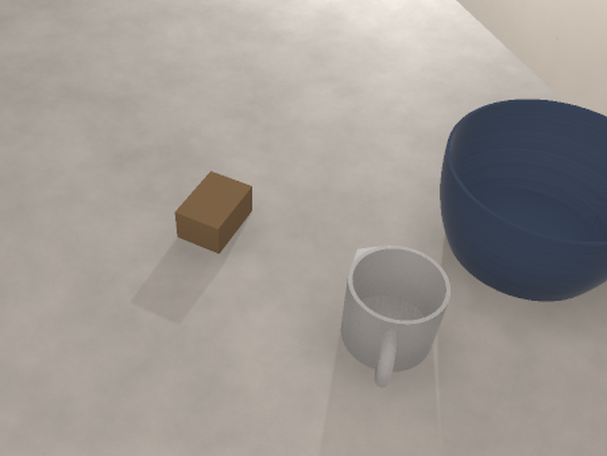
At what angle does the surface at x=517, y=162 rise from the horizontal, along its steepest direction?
Around 73 deg.

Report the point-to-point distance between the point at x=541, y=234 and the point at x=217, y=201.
Around 9.9 inches.

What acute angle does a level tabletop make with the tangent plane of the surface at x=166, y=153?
Around 0 deg.

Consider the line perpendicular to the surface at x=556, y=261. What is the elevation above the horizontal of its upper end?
Around 5 deg.

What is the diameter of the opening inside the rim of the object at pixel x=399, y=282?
Around 2.6 inches.

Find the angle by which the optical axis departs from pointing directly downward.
Around 45 deg.

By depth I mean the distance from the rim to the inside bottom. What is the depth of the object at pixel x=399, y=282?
Around 2.1 inches.

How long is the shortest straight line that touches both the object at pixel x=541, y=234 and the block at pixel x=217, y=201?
Around 6.1 inches.

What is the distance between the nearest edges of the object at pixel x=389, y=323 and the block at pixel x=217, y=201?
Around 4.6 inches.

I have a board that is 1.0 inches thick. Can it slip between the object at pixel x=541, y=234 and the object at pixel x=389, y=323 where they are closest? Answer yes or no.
Yes.

